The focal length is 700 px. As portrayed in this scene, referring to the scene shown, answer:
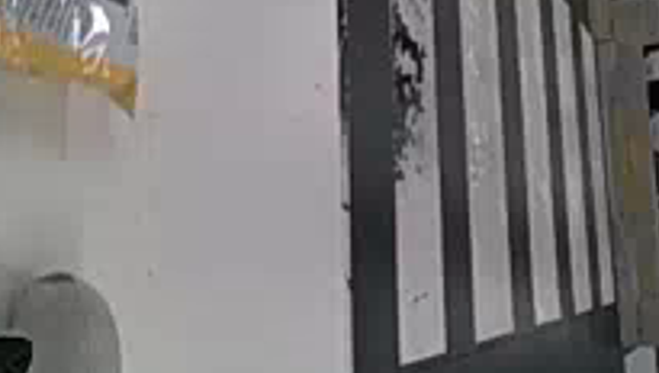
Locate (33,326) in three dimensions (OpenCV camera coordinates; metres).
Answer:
(-0.116, 0.055, 0.272)

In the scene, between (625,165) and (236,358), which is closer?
(236,358)

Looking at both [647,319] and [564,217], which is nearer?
[564,217]

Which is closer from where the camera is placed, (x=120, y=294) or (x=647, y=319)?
(x=120, y=294)

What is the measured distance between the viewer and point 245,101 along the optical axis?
18.49 inches

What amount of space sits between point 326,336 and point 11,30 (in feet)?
1.126

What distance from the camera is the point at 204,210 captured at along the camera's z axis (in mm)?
426

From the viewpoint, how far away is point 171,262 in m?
0.400

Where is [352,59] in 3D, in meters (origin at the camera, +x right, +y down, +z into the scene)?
(0.069, -0.408, 2.213)

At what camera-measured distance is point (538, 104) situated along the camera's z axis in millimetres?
4276

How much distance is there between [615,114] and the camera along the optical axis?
6514 millimetres

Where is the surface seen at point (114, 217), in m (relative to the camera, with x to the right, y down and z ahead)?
(-0.114, 0.016, 0.365)

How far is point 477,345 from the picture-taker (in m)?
3.035

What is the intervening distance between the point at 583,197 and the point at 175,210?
16.846 ft

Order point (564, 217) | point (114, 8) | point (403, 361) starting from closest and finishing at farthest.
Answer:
point (114, 8) → point (403, 361) → point (564, 217)

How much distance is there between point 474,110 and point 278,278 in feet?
9.385

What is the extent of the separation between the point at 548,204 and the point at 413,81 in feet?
6.483

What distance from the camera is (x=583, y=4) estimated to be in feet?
19.223

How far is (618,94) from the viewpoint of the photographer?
6616mm

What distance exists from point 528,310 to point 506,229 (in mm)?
508

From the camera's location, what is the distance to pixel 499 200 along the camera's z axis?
11.323 ft

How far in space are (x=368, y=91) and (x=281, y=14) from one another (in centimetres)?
181.5

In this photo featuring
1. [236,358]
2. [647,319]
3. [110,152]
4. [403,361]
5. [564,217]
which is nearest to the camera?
[110,152]
